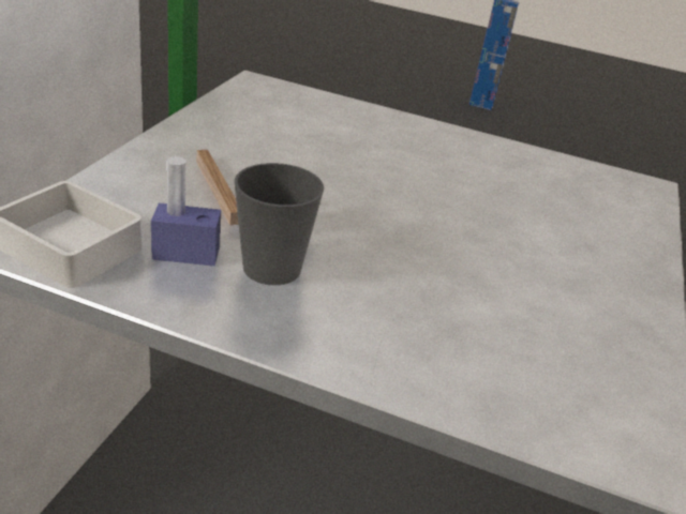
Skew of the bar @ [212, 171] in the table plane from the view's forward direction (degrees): 28
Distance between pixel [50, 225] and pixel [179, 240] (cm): 16
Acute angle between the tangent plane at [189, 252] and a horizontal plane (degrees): 90
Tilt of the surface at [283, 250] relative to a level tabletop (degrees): 82
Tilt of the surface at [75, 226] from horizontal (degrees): 0
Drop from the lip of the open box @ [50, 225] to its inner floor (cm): 3
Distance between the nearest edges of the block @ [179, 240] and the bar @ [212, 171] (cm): 5
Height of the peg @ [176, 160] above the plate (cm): 6
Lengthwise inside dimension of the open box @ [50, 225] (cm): 11
